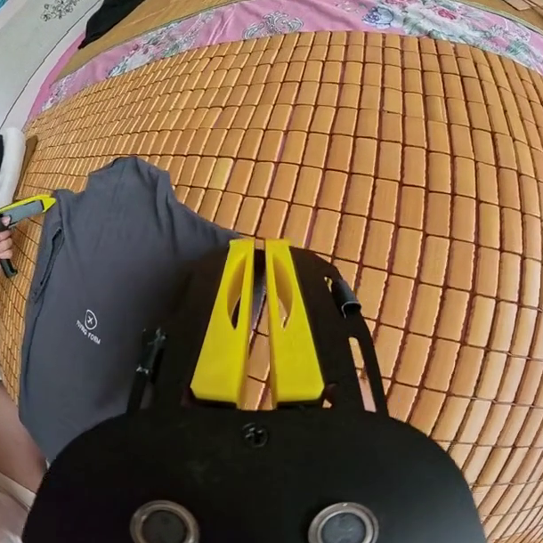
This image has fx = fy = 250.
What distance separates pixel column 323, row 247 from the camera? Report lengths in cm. 20.6 cm
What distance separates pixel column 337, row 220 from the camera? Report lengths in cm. 20.5 cm
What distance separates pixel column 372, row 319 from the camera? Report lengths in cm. 18.6 cm
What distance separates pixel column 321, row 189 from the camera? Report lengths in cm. 21.4 cm
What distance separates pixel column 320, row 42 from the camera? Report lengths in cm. 23.9 cm
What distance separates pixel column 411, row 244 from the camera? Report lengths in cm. 18.4 cm
